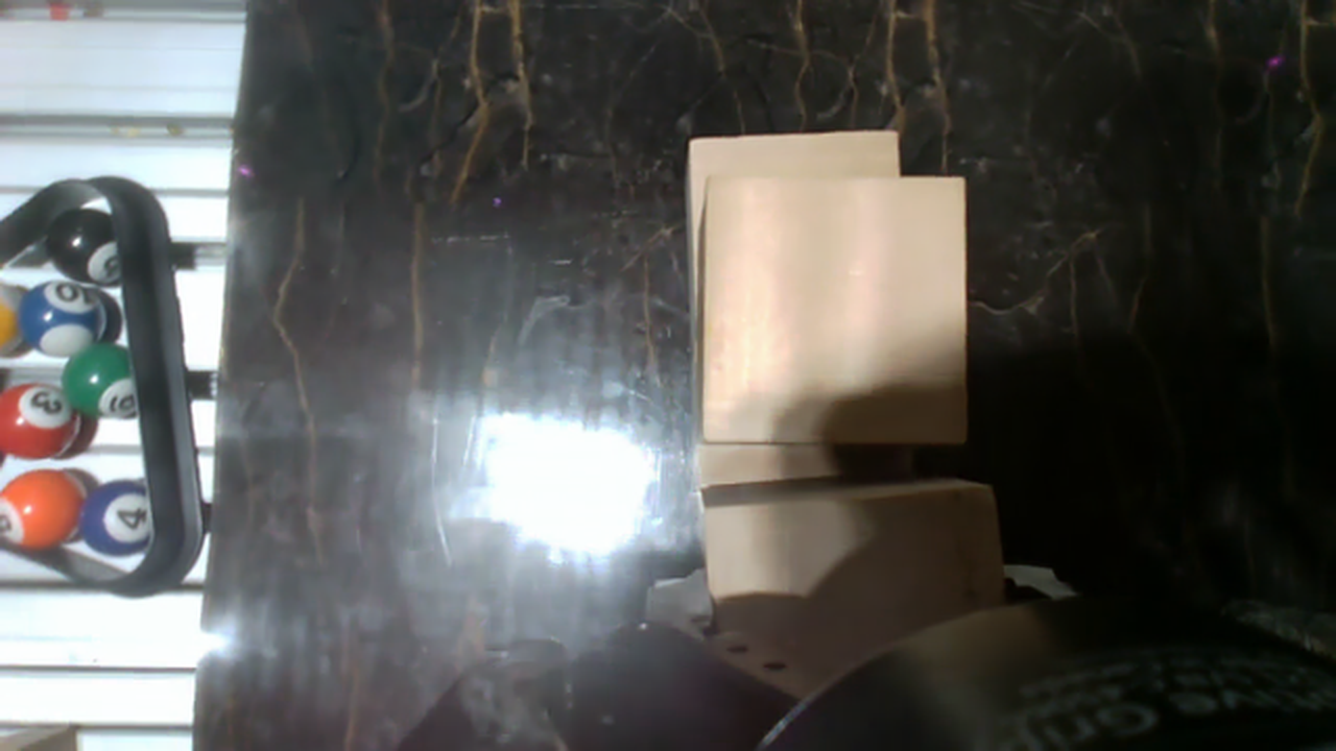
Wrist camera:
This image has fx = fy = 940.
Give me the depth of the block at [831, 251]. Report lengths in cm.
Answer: 21.3 cm
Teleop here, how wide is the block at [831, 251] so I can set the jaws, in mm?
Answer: 59 mm
